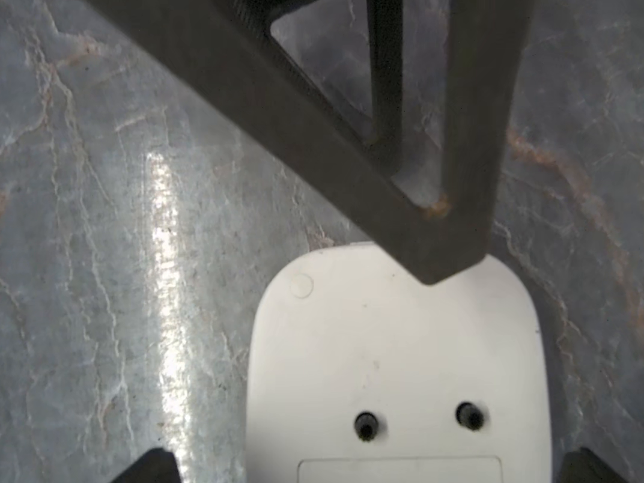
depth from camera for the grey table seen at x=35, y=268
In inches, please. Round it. 7
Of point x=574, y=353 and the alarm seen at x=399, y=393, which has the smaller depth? alarm seen at x=399, y=393
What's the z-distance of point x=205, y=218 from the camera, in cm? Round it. 17
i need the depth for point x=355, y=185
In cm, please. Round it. 6
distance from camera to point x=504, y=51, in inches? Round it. 2
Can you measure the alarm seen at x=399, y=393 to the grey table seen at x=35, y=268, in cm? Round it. 15
